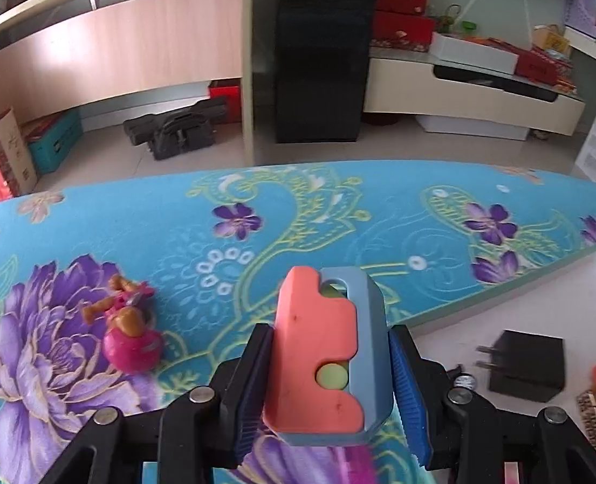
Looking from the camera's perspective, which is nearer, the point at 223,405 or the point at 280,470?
the point at 223,405

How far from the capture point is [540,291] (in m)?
0.24

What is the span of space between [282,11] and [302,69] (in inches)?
9.08

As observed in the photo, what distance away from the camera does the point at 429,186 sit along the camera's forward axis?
0.33 metres

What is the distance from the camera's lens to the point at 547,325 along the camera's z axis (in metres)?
0.21

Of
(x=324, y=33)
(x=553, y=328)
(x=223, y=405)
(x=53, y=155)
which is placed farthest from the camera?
(x=53, y=155)

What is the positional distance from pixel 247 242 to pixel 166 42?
1.18 metres

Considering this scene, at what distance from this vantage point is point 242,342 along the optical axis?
0.22 meters

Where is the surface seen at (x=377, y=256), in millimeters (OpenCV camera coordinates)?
(65, 12, 265)

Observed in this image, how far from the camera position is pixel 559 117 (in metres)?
1.26

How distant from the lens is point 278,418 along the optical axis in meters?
0.09

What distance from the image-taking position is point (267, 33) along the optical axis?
1.17 meters

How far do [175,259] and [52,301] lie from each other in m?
0.12

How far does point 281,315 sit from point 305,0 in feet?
3.59

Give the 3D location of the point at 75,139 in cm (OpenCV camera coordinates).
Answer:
(-110.8, -50.2, 131.2)

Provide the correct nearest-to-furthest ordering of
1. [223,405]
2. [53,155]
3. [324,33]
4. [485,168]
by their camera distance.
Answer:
[223,405], [485,168], [324,33], [53,155]

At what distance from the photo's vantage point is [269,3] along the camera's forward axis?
1.06 meters

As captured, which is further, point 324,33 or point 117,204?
point 324,33

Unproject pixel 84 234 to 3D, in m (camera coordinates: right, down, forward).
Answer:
(-0.214, -0.008, 0.283)

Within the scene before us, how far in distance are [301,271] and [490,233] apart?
0.25 metres

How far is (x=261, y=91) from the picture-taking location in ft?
4.38

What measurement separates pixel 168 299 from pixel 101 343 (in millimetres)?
65

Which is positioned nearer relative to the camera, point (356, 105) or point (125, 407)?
point (125, 407)
